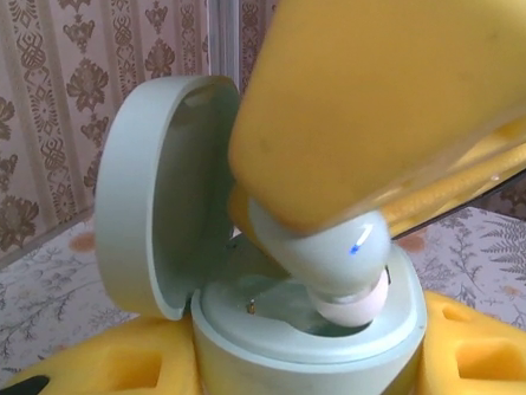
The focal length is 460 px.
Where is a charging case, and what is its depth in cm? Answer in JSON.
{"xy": [285, 370], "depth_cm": 6.0}
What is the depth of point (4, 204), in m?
0.55
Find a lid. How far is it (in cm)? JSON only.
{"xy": [164, 227], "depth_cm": 8.1}
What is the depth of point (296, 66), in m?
0.05
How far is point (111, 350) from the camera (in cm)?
6.7
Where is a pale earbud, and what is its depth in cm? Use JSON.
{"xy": [337, 263], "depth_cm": 5.7}
